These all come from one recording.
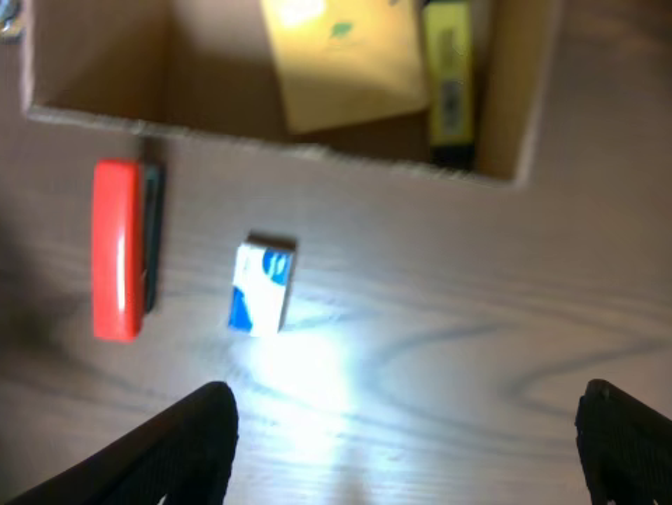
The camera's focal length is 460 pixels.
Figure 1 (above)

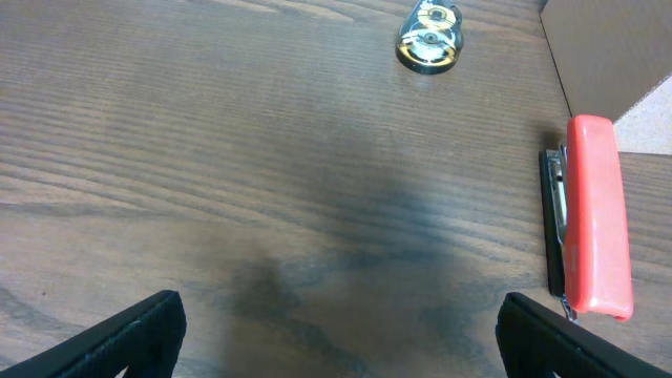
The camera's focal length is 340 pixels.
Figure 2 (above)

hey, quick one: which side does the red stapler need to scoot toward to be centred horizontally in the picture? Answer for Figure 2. left
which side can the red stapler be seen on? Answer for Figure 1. left
